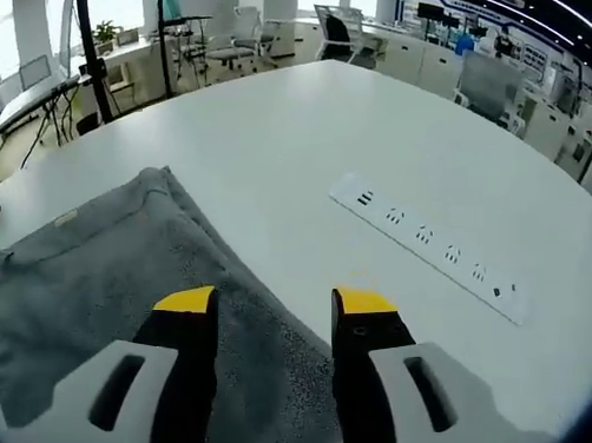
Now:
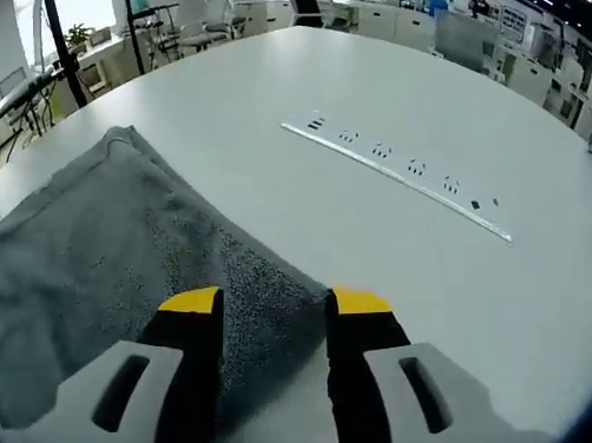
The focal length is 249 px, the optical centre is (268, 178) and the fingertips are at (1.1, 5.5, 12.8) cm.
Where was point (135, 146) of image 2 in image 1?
[173, 198]
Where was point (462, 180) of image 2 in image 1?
[488, 267]
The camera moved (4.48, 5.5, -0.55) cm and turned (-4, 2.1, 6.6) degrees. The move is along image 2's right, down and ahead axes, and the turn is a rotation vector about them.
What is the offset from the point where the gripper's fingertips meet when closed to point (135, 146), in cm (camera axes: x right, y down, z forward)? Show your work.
Same point in image 1: (173, 198)
Lens distortion: too large to triangulate
Depth by eye ~ 28.5 cm
Right of the camera ~ -17.2 cm
Down from the camera ~ -4.1 cm
Offset = (right, down, depth) - fingertips = (-17.2, -4.1, 28.5) - (1.1, 5.5, 12.8) = (-18.3, -9.6, 15.7) cm
If I closed now, would that point be between the fingertips? no
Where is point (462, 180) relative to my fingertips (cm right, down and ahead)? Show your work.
Same point in image 1: (488, 267)
Lens distortion: too large to triangulate
Depth by eye ~ 20.4 cm
Right of the camera ~ 20.4 cm
Down from the camera ~ 0.2 cm
Offset = (right, down, depth) - fingertips = (20.4, 0.2, 20.4) - (1.1, 5.5, 12.8) = (19.3, -5.3, 7.6) cm
If I closed now, would that point be between the fingertips? no
